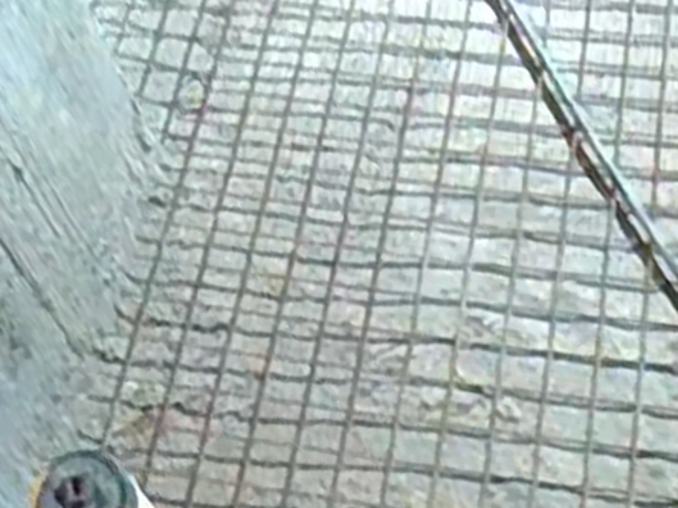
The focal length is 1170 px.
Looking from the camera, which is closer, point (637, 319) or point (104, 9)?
point (637, 319)

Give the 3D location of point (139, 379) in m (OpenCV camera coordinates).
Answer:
(-0.241, 0.152, 1.424)

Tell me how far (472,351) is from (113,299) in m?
0.438

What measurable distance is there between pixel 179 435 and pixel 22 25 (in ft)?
1.621

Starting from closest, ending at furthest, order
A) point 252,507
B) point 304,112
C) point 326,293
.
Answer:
point 252,507 < point 326,293 < point 304,112

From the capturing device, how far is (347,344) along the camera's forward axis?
1.423 m

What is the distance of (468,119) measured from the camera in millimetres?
1572

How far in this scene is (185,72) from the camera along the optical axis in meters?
1.657

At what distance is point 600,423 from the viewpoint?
1336 mm

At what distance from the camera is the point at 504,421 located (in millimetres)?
1361

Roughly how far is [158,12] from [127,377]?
56.1cm

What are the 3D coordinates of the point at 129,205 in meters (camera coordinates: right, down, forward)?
(-0.260, -0.059, 1.479)

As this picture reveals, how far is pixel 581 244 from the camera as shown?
4.810ft

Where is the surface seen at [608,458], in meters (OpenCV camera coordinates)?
(0.308, 0.233, 1.312)

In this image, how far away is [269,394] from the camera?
1.392m

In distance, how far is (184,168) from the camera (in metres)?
1.577

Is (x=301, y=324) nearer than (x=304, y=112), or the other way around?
(x=301, y=324)

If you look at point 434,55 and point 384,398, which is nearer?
point 384,398

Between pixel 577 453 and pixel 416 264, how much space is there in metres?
0.323

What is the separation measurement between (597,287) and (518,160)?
214 mm

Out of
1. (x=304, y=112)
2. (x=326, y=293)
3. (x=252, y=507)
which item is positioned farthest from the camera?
(x=304, y=112)

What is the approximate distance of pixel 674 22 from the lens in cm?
161.0

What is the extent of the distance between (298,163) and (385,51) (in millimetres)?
215
